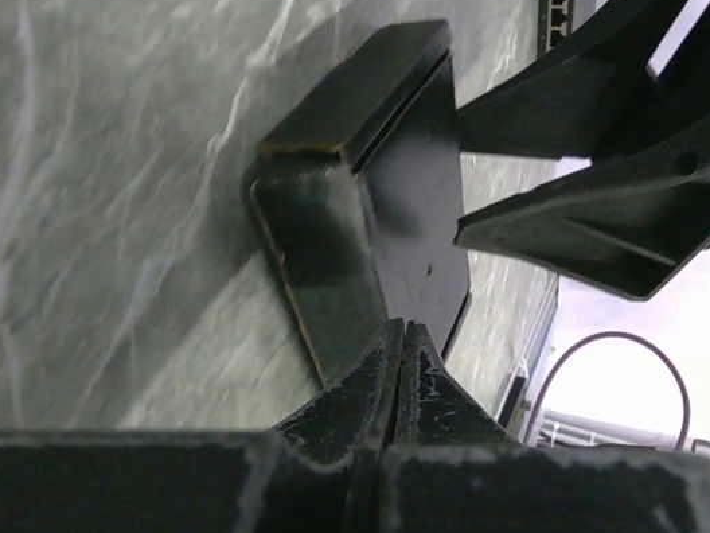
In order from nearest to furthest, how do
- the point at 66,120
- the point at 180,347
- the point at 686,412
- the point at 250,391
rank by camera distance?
the point at 66,120, the point at 180,347, the point at 250,391, the point at 686,412

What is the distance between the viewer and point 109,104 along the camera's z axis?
0.118m

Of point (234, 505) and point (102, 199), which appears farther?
point (102, 199)

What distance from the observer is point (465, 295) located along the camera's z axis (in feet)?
0.867

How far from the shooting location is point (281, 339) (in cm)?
18.7

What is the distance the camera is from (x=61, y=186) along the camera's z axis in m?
0.113

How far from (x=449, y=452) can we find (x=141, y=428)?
0.407 ft

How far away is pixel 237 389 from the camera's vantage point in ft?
0.561

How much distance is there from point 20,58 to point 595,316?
72.9 cm

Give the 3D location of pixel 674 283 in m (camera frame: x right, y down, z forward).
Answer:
(0.376, 0.020, 0.639)

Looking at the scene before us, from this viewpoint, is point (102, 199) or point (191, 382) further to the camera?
point (191, 382)

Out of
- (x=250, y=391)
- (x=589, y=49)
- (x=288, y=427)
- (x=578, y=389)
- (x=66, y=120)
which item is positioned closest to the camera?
(x=288, y=427)

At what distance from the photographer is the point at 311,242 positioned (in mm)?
163

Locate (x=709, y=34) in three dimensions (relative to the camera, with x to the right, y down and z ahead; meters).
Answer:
(0.131, -0.086, 0.197)

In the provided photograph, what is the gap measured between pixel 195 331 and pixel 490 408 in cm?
39.2

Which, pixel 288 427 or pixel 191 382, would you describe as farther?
pixel 191 382

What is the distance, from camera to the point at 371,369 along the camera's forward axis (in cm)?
10.7

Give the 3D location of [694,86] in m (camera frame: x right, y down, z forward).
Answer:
(0.126, -0.067, 0.200)

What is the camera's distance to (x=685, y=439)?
74.7cm

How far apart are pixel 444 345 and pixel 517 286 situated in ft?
0.893

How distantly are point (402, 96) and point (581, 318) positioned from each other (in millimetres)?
649

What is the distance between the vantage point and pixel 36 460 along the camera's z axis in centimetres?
3.6

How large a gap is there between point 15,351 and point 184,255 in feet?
0.137
